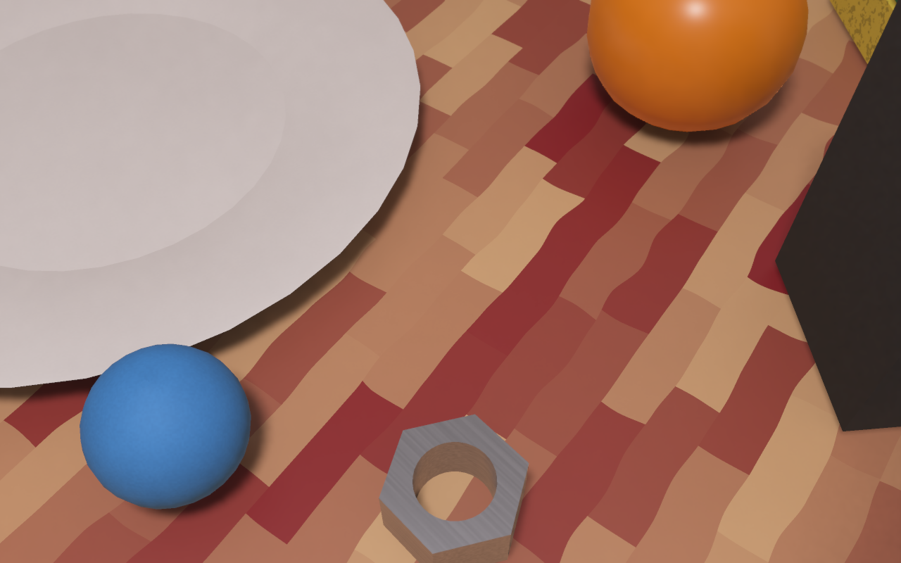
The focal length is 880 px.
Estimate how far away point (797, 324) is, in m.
0.257
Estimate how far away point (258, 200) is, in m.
0.278
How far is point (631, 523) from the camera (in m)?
0.220
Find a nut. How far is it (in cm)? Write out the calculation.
Pixel: (449, 454)
Edges: (387, 473), (520, 507)
Size in the image = sqrt((520 - 387)^2 + (507 - 473)^2) = 137 px
True size: about 3.3 cm
Distance from the camera = focal length * true size / size in the image = 880 * 3.3 / 137 = 21.2 cm
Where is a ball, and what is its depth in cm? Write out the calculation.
Pixel: (165, 426)
Edges: (87, 464), (241, 387)
Size in the image = sqrt((241 - 87)^2 + (464 - 387)^2) = 172 px
True size: about 3.8 cm
Distance from the camera = focal length * true size / size in the image = 880 * 3.8 / 172 = 19.4 cm
